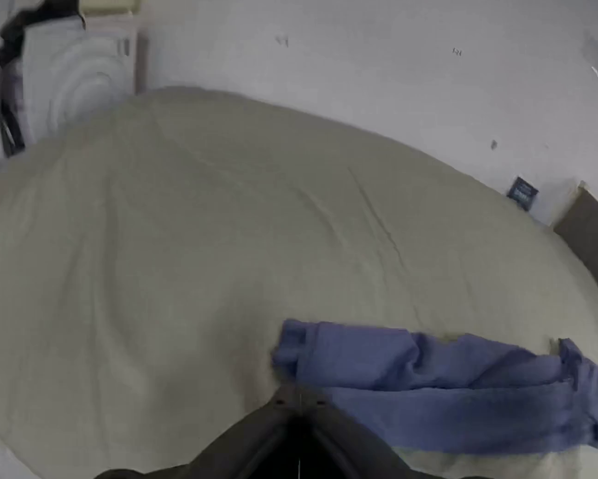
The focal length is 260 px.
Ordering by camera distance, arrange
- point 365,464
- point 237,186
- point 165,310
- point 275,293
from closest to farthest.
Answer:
point 365,464 → point 165,310 → point 275,293 → point 237,186

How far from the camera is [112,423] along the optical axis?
0.397 ft

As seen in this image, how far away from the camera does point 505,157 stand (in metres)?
0.919

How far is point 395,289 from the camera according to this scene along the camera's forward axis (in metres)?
0.288

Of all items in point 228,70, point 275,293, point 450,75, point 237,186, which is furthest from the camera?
point 228,70

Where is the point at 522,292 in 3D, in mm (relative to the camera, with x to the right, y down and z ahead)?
(437, 86, 381)

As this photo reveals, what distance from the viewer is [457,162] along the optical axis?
39.13 inches

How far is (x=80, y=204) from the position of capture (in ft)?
0.885

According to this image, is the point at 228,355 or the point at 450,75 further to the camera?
the point at 450,75

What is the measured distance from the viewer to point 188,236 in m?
0.272

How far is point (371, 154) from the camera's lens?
25.99 inches

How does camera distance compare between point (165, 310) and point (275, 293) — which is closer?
point (165, 310)

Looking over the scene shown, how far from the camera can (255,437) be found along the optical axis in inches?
2.44

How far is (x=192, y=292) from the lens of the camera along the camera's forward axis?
22.2 cm

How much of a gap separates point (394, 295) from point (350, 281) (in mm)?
54

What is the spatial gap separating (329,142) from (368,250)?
409 mm

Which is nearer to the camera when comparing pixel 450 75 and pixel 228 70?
pixel 450 75

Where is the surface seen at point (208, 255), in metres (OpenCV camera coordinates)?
(-0.094, 0.015, 0.259)

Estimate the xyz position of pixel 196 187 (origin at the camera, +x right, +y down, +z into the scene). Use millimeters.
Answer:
(-141, -75, 345)

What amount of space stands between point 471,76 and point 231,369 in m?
1.207

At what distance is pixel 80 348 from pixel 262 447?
19.4cm

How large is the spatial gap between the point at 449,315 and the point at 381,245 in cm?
13.0

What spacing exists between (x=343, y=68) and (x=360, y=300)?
3.113 feet
